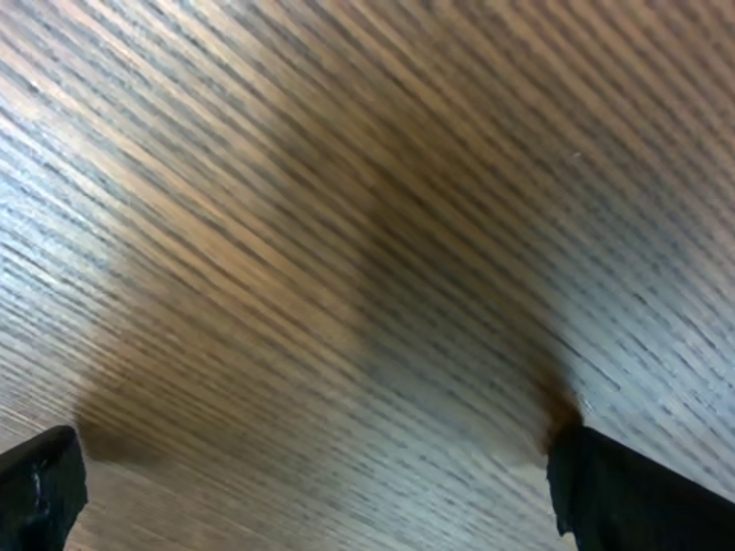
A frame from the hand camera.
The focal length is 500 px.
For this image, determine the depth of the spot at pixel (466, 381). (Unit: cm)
9.6 cm.
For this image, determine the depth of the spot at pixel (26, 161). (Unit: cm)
7.3 cm.
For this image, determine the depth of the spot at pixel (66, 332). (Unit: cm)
8.6 cm.
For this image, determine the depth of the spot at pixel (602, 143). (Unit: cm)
7.9 cm.
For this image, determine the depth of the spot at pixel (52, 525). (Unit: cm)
8.1 cm.
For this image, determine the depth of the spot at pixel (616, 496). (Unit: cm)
8.3 cm.
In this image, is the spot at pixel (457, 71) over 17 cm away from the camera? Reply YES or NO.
NO.
